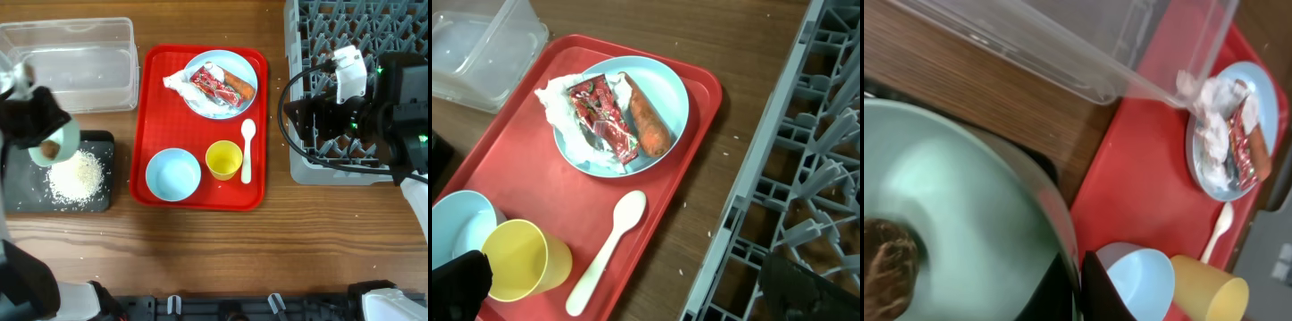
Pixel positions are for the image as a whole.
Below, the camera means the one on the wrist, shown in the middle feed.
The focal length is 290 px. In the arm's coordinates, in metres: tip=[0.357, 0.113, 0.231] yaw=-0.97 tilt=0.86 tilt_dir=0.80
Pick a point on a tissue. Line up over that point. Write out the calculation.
Tissue: at (553, 96)
Where the gripper would land: (673, 278)
Offset right in the picture ≈ -0.142 m
Offset up in the picture ≈ 0.224 m
Picture right, in the arm's axes = (cos(yaw), sin(yaw)) = (cos(-0.97), sin(-0.97)) = (0.565, -0.825)
Picture up, in the arm's axes = (-sin(yaw), cos(yaw)) = (0.825, 0.565)
Move = offset right × picture right + offset up × picture up = -0.142 × (0.565, -0.825) + 0.224 × (0.825, 0.565) = (0.105, 0.244) m
Target = tip + move = (0.357, 0.113) + (0.105, 0.244) = (0.462, 0.357) m
Length of the move = √(0.105² + 0.244²) = 0.266 m
Lined up to begin with (within 0.02 m)? 0.266 ≥ 0.02, so no
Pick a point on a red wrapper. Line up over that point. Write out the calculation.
Red wrapper: at (604, 116)
Where the gripper would land: (673, 278)
Offset right in the picture ≈ -0.075 m
Offset up in the picture ≈ 0.195 m
Picture right, in the arm's axes = (cos(yaw), sin(yaw)) = (cos(-0.97), sin(-0.97)) = (0.565, -0.825)
Picture up, in the arm's axes = (-sin(yaw), cos(yaw)) = (0.825, 0.565)
Move = offset right × picture right + offset up × picture up = -0.075 × (0.565, -0.825) + 0.195 × (0.825, 0.565) = (0.118, 0.172) m
Target = tip + move = (0.357, 0.113) + (0.118, 0.172) = (0.475, 0.285) m
Length of the move = √(0.118² + 0.172²) = 0.209 m
Lined up to begin with (within 0.02 m)? 0.209 ≥ 0.02, so no
